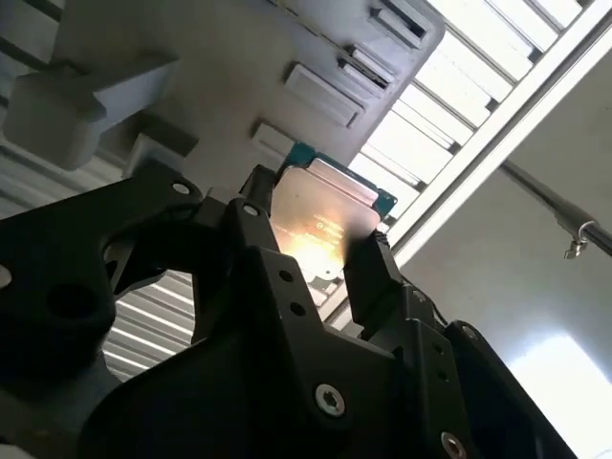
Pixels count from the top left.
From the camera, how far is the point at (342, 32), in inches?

9.8

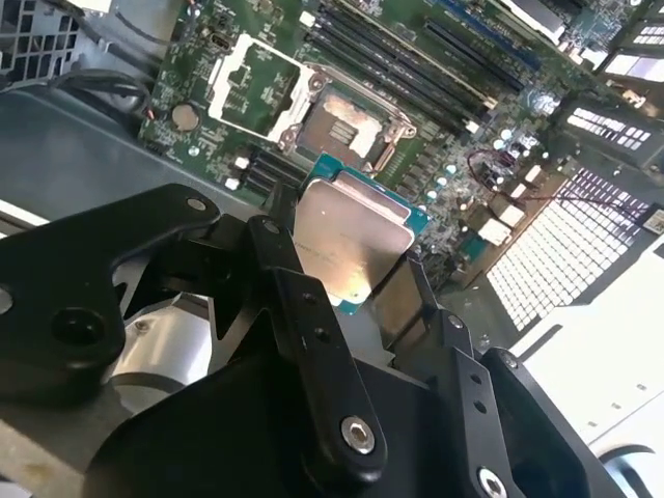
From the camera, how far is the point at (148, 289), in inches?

3.8

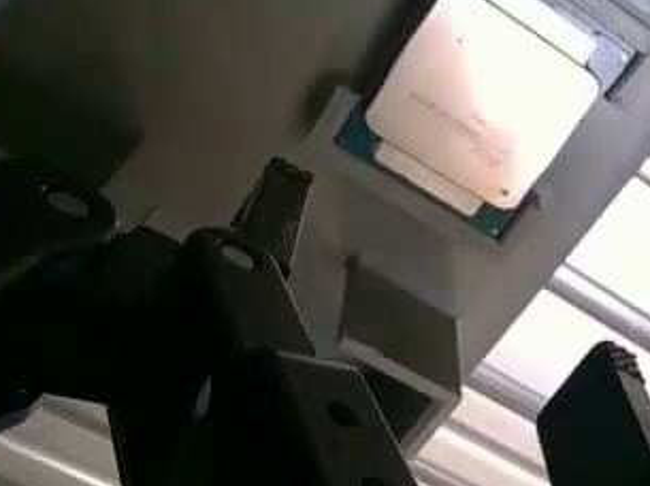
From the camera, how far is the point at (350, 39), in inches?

7.9

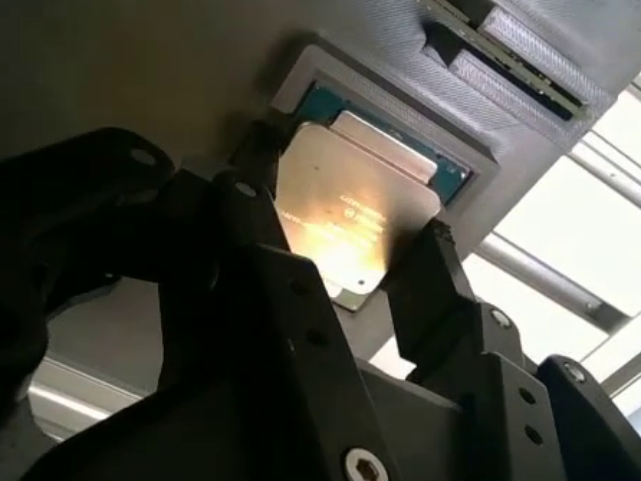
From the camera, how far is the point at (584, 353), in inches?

8.0

